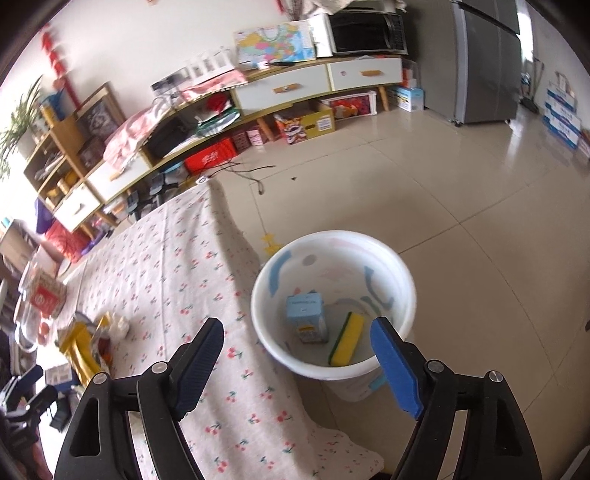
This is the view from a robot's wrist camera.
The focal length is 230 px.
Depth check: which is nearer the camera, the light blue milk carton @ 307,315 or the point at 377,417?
The light blue milk carton @ 307,315 is the nearer one.

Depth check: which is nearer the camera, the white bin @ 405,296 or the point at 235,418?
The point at 235,418 is the nearer one.

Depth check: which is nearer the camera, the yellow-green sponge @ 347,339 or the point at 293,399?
The point at 293,399 is the nearer one.

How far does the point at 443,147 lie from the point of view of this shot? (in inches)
About 35.3 in.

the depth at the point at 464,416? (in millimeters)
The depth is 302 mm.

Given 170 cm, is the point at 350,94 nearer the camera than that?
Yes.

